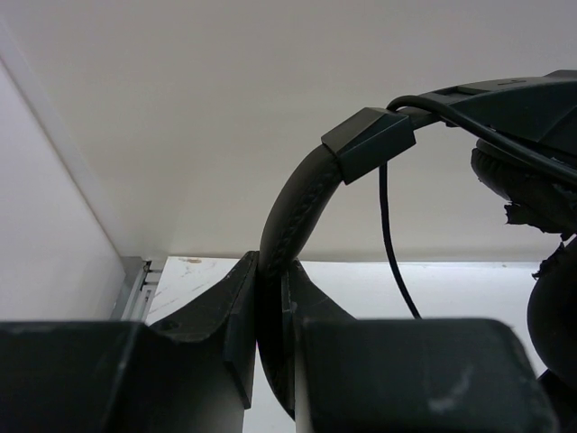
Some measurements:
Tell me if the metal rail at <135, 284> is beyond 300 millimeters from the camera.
Yep.

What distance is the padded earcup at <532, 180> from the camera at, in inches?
4.4

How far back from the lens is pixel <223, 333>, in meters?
0.069

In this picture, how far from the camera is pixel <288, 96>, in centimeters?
45.7

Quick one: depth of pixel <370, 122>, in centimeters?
10.4

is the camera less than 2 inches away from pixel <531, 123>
Nope.

